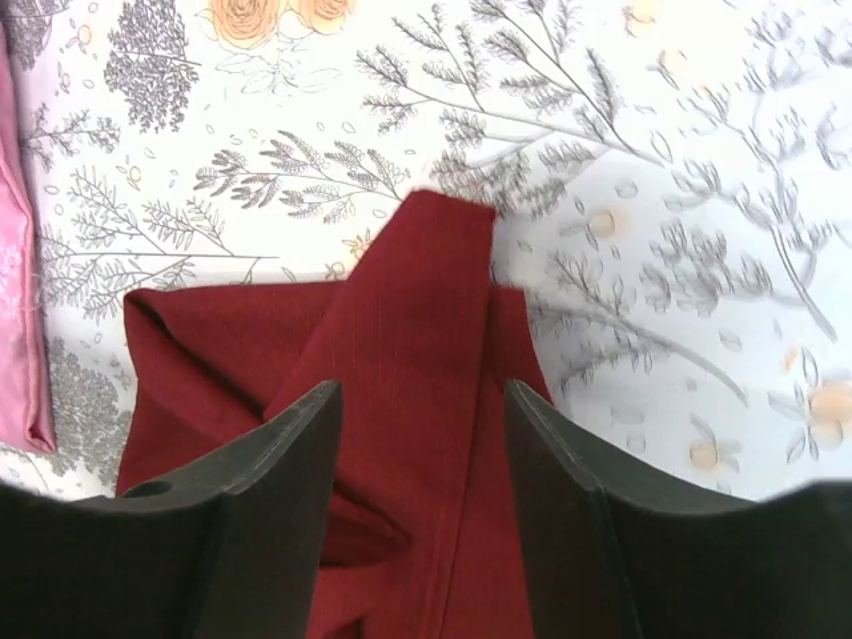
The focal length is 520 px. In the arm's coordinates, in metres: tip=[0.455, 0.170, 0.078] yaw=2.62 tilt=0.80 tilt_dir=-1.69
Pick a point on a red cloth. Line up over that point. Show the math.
Red cloth: pixel (421, 340)
Where the gripper would land: (479, 355)
Gap right in the picture ~ -0.023 m
Gap up in the picture ~ 0.005 m
Picture right, in the arm's axes = (cos(yaw), sin(yaw)) = (cos(2.62), sin(2.62)) = (-0.867, 0.498)
Picture up, in the arm's axes = (-sin(yaw), cos(yaw)) = (-0.498, -0.867)
Move = gap right * picture right + gap up * picture up = -0.023 * (-0.867, 0.498) + 0.005 * (-0.498, -0.867) = (0.017, -0.016) m
Goal = tip + move = (0.455, 0.170) + (0.017, -0.016) = (0.472, 0.154) m
Distance to move = sqrt(0.017**2 + (-0.016)**2) = 0.023 m
Lined up before moving (within 0.02 m)? 0.023 >= 0.02, so no
